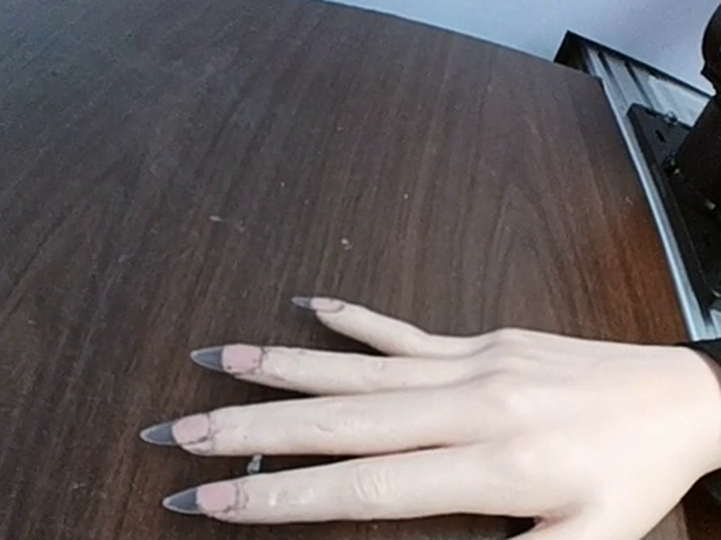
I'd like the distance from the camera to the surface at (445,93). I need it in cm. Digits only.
33.1

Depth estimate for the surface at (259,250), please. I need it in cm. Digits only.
21.6

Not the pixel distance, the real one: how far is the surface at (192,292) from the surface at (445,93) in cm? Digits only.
21.3

